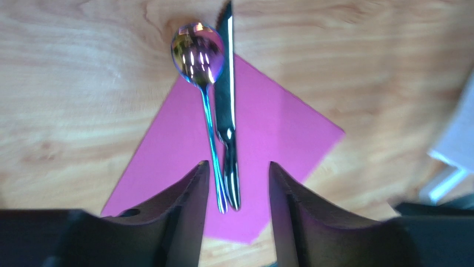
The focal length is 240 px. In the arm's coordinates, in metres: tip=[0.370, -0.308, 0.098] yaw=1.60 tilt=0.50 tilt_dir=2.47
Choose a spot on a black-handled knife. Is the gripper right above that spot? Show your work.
Black-handled knife: pixel (224, 85)
Spot straight below the gripper: (209, 115)
Error right in the picture ≈ 0.014 m
Error up in the picture ≈ 0.028 m
Picture right, in the arm's axes = (cos(yaw), sin(yaw)) = (cos(1.60), sin(1.60)) = (-0.029, 1.000)
Picture up, in the arm's axes = (-sin(yaw), cos(yaw)) = (-1.000, -0.029)
Move = error right × picture right + error up × picture up = 0.014 × (-0.029, 1.000) + 0.028 × (-1.000, -0.029) = (-0.028, 0.013) m
Target = tip + move = (0.370, -0.308) + (-0.028, 0.013) = (0.342, -0.295) m
Distance to move = √((-0.028)² + 0.013²) = 0.031 m
Lined up (within 0.02 m)? 0.031 ≥ 0.02, so no
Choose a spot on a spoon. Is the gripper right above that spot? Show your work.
Spoon: pixel (196, 43)
Spot straight below the gripper: (209, 115)
Error right in the picture ≈ -0.011 m
Error up in the picture ≈ 0.065 m
Picture right, in the arm's axes = (cos(yaw), sin(yaw)) = (cos(1.60), sin(1.60)) = (-0.029, 1.000)
Picture up, in the arm's axes = (-sin(yaw), cos(yaw)) = (-1.000, -0.029)
Move = error right × picture right + error up × picture up = -0.011 × (-0.029, 1.000) + 0.065 × (-1.000, -0.029) = (-0.065, -0.013) m
Target = tip + move = (0.370, -0.308) + (-0.065, -0.013) = (0.305, -0.321) m
Distance to move = √((-0.065)² + (-0.013)²) = 0.066 m
Lined up (within 0.02 m)? 0.066 ≥ 0.02, so no
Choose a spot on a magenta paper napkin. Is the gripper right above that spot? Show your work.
Magenta paper napkin: pixel (287, 135)
Spot straight below the gripper: (209, 115)
Error right in the picture ≈ 0.083 m
Error up in the picture ≈ -0.035 m
Picture right, in the arm's axes = (cos(yaw), sin(yaw)) = (cos(1.60), sin(1.60)) = (-0.029, 1.000)
Picture up, in the arm's axes = (-sin(yaw), cos(yaw)) = (-1.000, -0.029)
Move = error right × picture right + error up × picture up = 0.083 × (-0.029, 1.000) + (-0.035) × (-1.000, -0.029) = (0.033, 0.084) m
Target = tip + move = (0.370, -0.308) + (0.033, 0.084) = (0.403, -0.224) m
Distance to move = √(0.033² + 0.084²) = 0.090 m
Lined up (within 0.02 m)? 0.090 ≥ 0.02, so no
